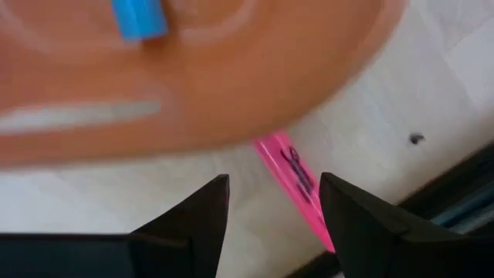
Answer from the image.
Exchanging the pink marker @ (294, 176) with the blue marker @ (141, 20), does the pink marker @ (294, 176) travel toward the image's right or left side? left
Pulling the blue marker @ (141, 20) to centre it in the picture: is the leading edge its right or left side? right
